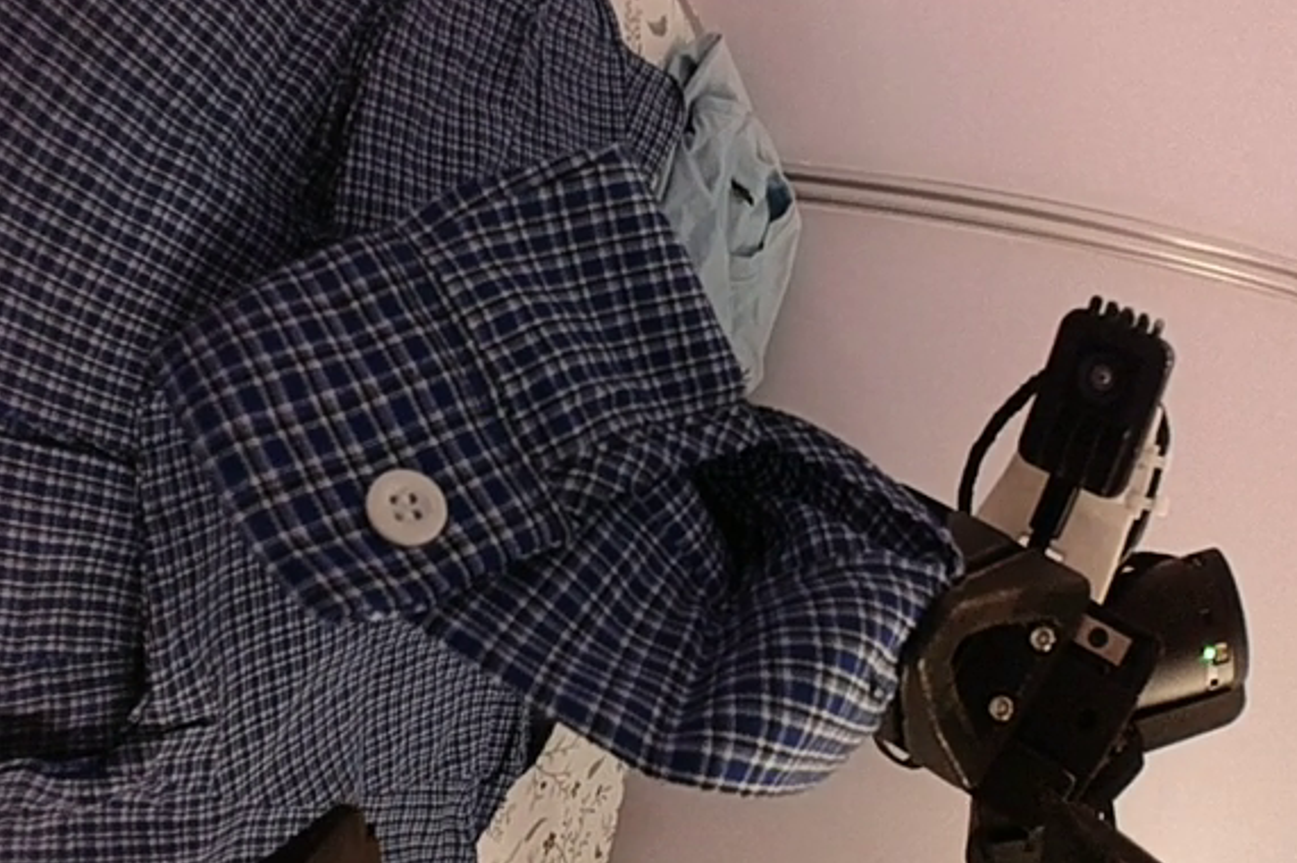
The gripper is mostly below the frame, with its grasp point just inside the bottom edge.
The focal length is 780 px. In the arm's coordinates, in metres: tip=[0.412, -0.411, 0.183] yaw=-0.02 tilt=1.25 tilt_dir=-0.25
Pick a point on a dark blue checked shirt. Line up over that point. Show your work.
Dark blue checked shirt: pixel (255, 114)
Going straight down, the gripper lands at: (35, 538)
Gap right in the picture ≈ 0.109 m
Gap up in the picture ≈ 0.068 m
Picture right, in the arm's axes = (cos(yaw), sin(yaw)) = (cos(-0.02), sin(-0.02)) = (1.000, -0.020)
Picture up, in the arm's axes = (-sin(yaw), cos(yaw)) = (0.020, 1.000)
Move = gap right × picture right + gap up × picture up = 0.109 × (1.000, -0.020) + 0.068 × (0.020, 1.000) = (0.110, 0.066) m
Goal = tip + move = (0.412, -0.411) + (0.110, 0.066) = (0.522, -0.345) m
Distance to move = √(0.110² + 0.066²) = 0.128 m
Lined up before moving (within 0.02 m)? 0.128 ≥ 0.02, so no
